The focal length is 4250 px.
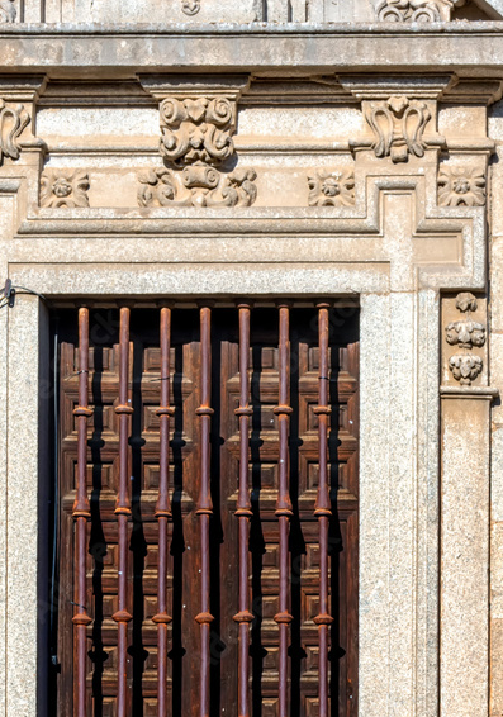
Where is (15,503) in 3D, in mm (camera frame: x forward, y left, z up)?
(19277, 1071, -659)

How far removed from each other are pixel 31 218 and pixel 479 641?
281 centimetres

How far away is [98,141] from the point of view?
1972cm

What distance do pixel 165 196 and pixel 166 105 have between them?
0.42m

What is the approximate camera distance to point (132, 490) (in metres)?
19.6

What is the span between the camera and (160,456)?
64.2ft

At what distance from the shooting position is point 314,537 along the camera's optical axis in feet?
64.5

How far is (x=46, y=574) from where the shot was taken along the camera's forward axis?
1956cm

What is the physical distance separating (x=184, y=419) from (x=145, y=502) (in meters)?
0.43

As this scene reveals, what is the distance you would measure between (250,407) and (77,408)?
792mm

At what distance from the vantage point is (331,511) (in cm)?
1952

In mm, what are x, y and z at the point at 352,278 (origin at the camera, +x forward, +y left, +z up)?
(19357, -462, 366)

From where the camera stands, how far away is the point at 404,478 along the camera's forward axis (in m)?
19.2

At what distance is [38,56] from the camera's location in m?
19.2

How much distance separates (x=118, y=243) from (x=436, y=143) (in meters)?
1.52

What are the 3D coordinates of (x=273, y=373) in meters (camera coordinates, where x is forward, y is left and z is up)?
(19.75, -0.10, -0.07)

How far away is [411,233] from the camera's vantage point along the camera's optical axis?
63.6ft

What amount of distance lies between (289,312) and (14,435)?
1.41 meters
